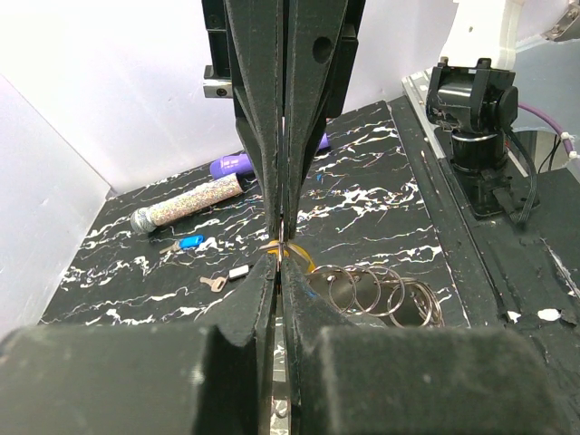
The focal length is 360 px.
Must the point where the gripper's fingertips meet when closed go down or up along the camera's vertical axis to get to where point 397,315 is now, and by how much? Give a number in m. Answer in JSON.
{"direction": "down", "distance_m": 0.086}

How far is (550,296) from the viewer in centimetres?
34.1

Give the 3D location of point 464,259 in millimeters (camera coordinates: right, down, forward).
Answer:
(210, 45, 409)

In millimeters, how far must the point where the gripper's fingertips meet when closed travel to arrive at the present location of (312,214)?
405

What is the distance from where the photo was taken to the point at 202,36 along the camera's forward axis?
63.9 cm

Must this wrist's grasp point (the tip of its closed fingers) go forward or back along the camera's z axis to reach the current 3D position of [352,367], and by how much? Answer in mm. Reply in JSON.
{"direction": "back", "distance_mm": 113}

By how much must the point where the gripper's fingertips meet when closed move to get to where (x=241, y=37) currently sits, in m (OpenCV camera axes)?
(-0.014, -0.088, -0.014)

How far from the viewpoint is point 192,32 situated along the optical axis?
639 mm

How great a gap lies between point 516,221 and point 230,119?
1.851 feet

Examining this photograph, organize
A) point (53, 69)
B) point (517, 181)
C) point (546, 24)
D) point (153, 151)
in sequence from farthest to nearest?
1. point (153, 151)
2. point (53, 69)
3. point (546, 24)
4. point (517, 181)

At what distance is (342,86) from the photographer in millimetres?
186

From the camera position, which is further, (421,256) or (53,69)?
(53,69)

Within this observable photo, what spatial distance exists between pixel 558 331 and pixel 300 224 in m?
0.334

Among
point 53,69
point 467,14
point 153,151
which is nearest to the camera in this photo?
point 467,14

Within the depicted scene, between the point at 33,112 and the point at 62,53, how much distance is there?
0.546ft

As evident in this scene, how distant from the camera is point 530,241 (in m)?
0.385

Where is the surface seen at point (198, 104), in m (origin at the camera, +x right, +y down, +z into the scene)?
(-0.177, -0.241, 0.736)

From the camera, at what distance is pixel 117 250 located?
2.322 feet

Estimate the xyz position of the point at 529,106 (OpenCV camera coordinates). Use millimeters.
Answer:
(357, -165, 508)

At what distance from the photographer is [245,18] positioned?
133 millimetres

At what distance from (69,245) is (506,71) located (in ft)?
2.731

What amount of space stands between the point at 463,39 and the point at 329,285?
0.313m

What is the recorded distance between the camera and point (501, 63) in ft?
1.195

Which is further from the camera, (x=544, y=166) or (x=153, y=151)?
(x=153, y=151)

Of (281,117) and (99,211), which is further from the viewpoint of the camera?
(99,211)

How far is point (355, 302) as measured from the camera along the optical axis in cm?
41.3

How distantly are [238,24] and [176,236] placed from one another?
22.12 inches
